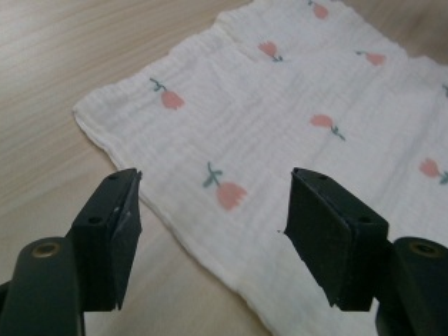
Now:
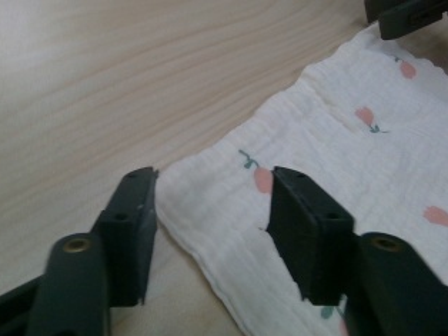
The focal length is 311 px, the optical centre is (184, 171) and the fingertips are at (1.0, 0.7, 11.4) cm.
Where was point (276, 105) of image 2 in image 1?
[188, 44]
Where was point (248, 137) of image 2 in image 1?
[160, 70]
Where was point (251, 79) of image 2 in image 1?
[170, 27]
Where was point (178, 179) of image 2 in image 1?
[97, 100]
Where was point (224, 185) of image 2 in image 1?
[135, 103]
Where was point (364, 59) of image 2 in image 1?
[279, 4]
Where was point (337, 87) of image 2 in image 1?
[246, 28]
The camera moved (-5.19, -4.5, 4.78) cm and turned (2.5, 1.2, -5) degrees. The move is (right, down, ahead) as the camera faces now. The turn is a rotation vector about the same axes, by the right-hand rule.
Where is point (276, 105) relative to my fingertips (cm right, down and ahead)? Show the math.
Match in image 1: (188, 44)
Lens distortion: small
With the camera's turn undone = (188, 44) rotated by (-2.5, -1.2, 5) degrees = (192, 60)
Shift in x = 192 − 276 = -84 px
Pixels from centre = 192 − 184 = 8 px
Depth = (focal length × move right − pixels from centre × move ahead) / shift = (311 × (-5.19) − 8 × 4.78) / (-84) = (-1614.09 − 38.24) / (-84) = -1652.33 / (-84) = 19.7 cm
Right of the camera = (x − centre x) × depth / focal length = (276 − 184) × 19.7 / 311 = 5.8 cm
Down from the camera = (y − centre y) × depth / focal length = (105 − 171) × 19.7 / 311 = -4.2 cm
Offset = (right, down, depth) − fingertips = (5.8, -4.2, 19.7) − (1.0, 0.7, 11.4) = (4.8, -4.9, 8.3) cm
Between the fingers? no
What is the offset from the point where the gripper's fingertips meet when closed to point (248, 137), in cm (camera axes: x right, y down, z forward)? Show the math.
Match in image 1: (160, 70)
Lens distortion: small
With the camera's turn undone = (160, 70) rotated by (-2.5, -1.2, 5) degrees = (162, 83)
Shift in x = 162 − 248 = -86 px
Pixels from centre = 162 − 184 = -22 px
Depth = (focal length × move right − pixels from centre × move ahead) / shift = (311 × (-5.19) − (-22) × 4.78) / (-86) = (-1614.09 − (-105.16)) / (-86) = -1508.93 / (-86) = 17.5 cm
Right of the camera = (x − centre x) × depth / focal length = (248 − 184) × 17.5 / 311 = 3.6 cm
Down from the camera = (y − centre y) × depth / focal length = (137 − 171) × 17.5 / 311 = -1.9 cm
Offset = (right, down, depth) − fingertips = (3.6, -1.9, 17.5) − (1.0, 0.7, 11.4) = (2.6, -2.6, 6.1) cm
Between the fingers? no
